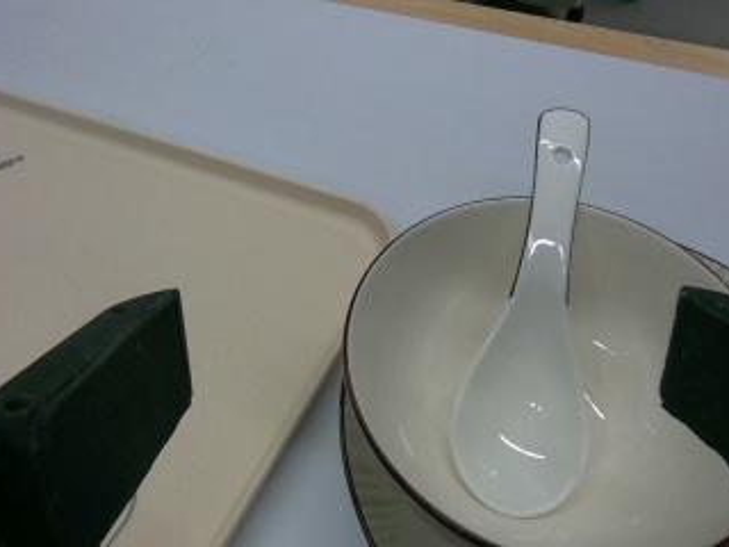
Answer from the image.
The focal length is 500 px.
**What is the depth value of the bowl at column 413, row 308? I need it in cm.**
The depth is 16.8 cm.

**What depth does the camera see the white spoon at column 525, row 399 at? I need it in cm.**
I'd say 16.5 cm.

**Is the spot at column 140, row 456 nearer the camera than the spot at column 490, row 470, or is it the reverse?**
The spot at column 140, row 456 is the nearer one.

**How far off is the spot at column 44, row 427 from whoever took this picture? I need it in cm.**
Estimated at 5.7 cm.

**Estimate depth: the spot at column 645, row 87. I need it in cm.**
I'd say 33.6 cm.

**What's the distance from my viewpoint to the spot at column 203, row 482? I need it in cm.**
18.2 cm or so.

